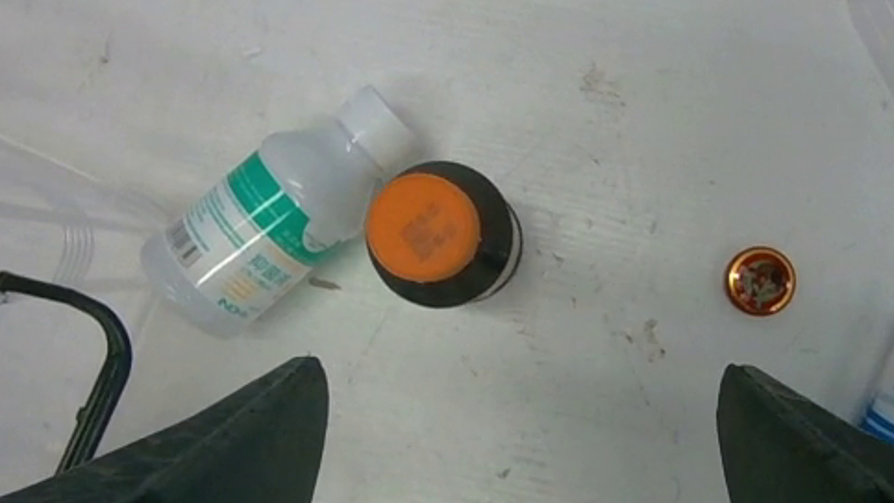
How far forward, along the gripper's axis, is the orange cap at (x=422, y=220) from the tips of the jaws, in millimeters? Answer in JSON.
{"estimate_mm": 65}
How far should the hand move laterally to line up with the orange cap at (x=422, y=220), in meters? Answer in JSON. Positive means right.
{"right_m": -0.026}
